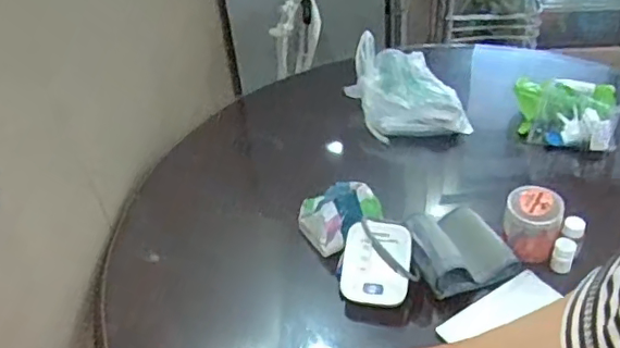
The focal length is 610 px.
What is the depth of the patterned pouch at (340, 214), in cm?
102.5
